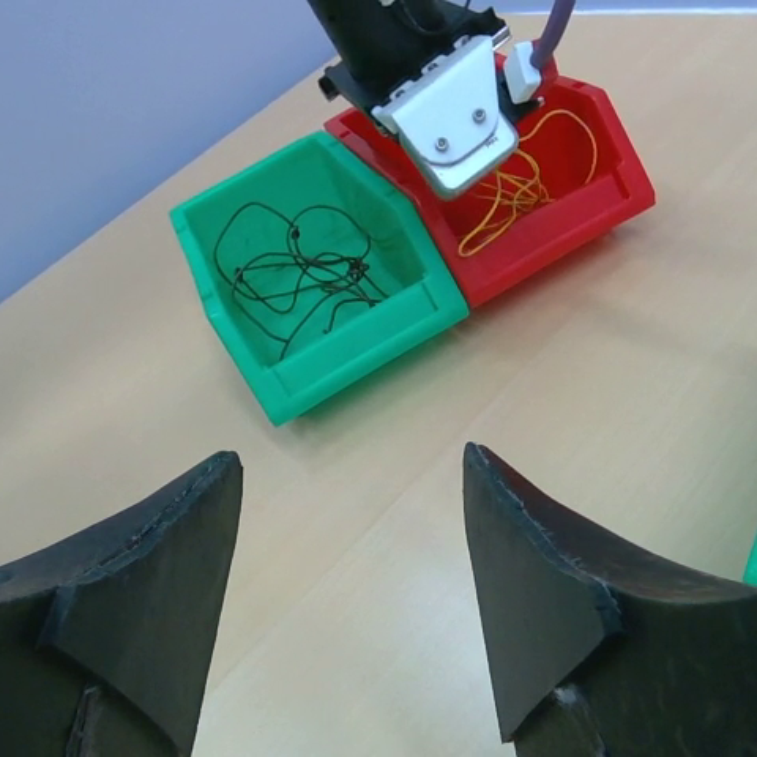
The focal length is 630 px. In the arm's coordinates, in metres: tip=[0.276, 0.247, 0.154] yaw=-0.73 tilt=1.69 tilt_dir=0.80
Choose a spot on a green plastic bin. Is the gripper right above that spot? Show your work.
Green plastic bin: at (343, 339)
Where the gripper would land: (481, 681)
Gap right in the image: about -0.040 m
Gap up in the image: about 0.160 m
Image right, in the arm's axes = (cos(yaw), sin(yaw)) = (cos(-0.73), sin(-0.73)) = (0.745, -0.667)
Image up, in the arm's axes = (-sin(yaw), cos(yaw)) = (0.667, 0.745)
Move = gap right * image right + gap up * image up = -0.040 * (0.745, -0.667) + 0.160 * (0.667, 0.745) = (0.077, 0.146) m
Target = tip + move = (0.276, 0.247) + (0.077, 0.146) = (0.353, 0.393) m
Distance to move = sqrt(0.077^2 + 0.146^2) = 0.165 m
Lined up (within 0.02 m)? 0.165 >= 0.02, so no
